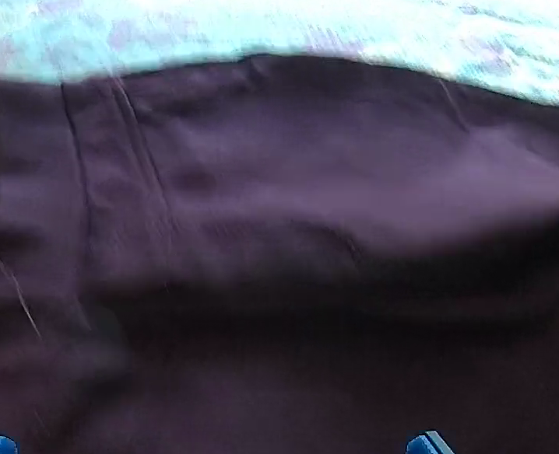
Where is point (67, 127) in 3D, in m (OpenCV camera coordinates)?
(-0.112, -0.058, 0.238)

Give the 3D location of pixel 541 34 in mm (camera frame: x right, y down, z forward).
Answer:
(324, -245, 490)

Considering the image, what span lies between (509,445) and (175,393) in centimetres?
11.3

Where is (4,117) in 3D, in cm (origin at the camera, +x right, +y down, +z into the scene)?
(-15.3, -6.8, 23.6)

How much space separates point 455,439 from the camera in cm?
13.6

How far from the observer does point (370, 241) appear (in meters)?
0.180

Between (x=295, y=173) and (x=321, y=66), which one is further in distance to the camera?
(x=321, y=66)

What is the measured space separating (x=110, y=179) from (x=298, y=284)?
0.105 metres

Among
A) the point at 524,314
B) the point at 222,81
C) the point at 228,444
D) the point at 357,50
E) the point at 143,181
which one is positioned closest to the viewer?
the point at 228,444

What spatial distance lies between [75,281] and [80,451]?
68 millimetres

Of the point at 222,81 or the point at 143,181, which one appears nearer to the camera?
the point at 143,181

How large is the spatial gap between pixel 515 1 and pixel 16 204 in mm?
679

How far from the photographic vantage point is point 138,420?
5.12 inches

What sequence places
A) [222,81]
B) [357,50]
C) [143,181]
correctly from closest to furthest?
[143,181] → [222,81] → [357,50]

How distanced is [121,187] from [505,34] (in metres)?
0.449

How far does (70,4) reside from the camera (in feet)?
1.253

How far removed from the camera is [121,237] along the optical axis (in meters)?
0.185

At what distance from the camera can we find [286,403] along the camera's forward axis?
14.1cm

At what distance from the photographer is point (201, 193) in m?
0.208

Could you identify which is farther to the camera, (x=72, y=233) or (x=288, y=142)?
(x=288, y=142)

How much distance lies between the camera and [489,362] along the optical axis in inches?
6.07

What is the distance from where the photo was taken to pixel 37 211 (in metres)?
0.192

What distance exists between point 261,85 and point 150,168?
9.5 cm
